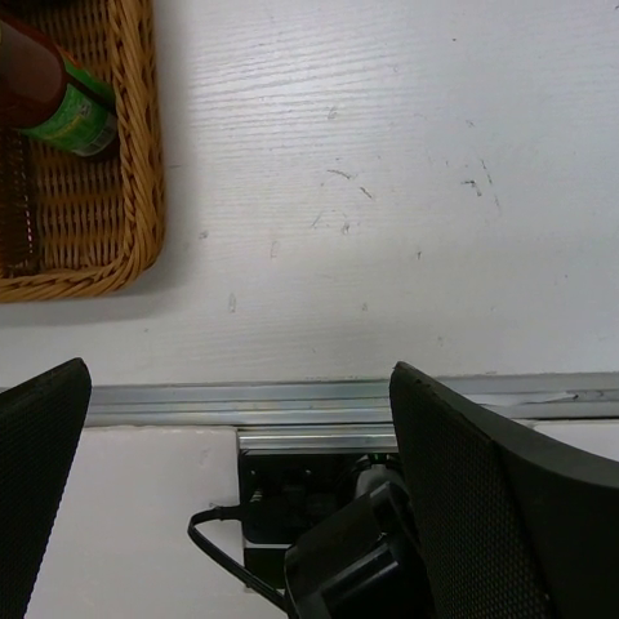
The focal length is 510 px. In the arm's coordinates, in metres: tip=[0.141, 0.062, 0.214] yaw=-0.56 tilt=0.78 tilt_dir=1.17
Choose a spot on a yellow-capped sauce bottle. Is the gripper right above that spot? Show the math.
Yellow-capped sauce bottle: pixel (3, 65)
Where the gripper would land: (296, 305)
Gap right in the image ~ -0.124 m
Gap up in the image ~ 0.119 m
Image right, in the arm's axes = (cos(yaw), sin(yaw)) = (cos(-0.56), sin(-0.56)) = (0.847, -0.531)
Image up, in the arm's axes = (-sin(yaw), cos(yaw)) = (0.531, 0.847)
Move = gap right * image right + gap up * image up = -0.124 * (0.847, -0.531) + 0.119 * (0.531, 0.847) = (-0.042, 0.167) m
Target = tip + move = (0.141, 0.062) + (-0.042, 0.167) = (0.099, 0.229) m
Distance to move = sqrt((-0.042)**2 + 0.167**2) = 0.172 m
Lined up (within 0.02 m)? 0.172 >= 0.02, so no
